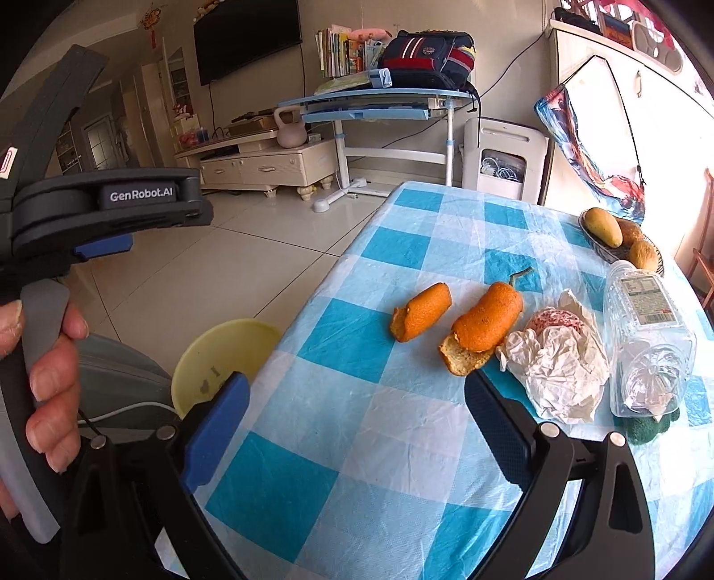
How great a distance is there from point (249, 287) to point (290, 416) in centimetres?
86.8

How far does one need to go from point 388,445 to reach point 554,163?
1.190 metres

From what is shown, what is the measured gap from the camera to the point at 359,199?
1.390 meters

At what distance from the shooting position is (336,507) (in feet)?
0.337

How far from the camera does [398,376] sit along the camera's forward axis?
0.514ft

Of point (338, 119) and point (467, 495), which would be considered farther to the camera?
point (338, 119)

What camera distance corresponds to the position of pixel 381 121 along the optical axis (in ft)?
4.158

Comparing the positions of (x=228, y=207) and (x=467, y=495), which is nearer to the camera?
(x=467, y=495)

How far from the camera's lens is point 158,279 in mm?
1058

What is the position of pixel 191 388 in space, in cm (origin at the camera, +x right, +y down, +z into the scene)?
(-28.1, 15.2, 38.7)

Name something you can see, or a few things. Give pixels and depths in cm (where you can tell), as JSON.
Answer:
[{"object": "fruit basket", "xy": [620, 241]}, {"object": "blue checked tablecloth", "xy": [357, 339], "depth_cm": 17.9}, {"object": "empty clear plastic bottle", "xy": [643, 339]}]

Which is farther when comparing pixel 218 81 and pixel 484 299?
pixel 218 81

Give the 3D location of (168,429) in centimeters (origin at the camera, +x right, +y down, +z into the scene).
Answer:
(-5.8, 4.0, 6.3)

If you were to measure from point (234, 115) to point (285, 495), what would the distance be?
2.463 meters

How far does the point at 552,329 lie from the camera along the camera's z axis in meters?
0.130

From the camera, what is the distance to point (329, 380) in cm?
15.7

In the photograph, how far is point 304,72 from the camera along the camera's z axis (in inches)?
48.65

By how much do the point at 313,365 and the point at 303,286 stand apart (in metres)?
0.754
